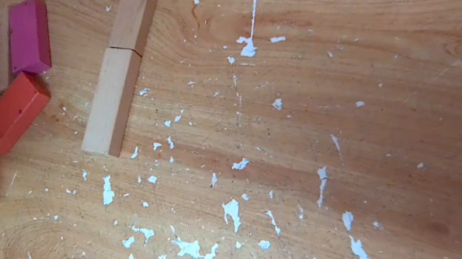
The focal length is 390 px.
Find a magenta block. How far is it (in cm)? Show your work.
Position in the image: (31, 59)
Edge pixels: (26, 0), (32, 73)
Span in the image = sqrt((32 - 26)^2 + (73 - 0)^2) = 73 px
Actual span ≈ 6.5 cm
Distance from the camera = focal length * actual span / span in the image = 390 * 6.5 / 73 = 34.7 cm
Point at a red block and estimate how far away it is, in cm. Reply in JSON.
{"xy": [24, 101], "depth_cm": 32.1}
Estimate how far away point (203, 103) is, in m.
0.280
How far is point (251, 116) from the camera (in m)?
0.266
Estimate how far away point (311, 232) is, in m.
0.237
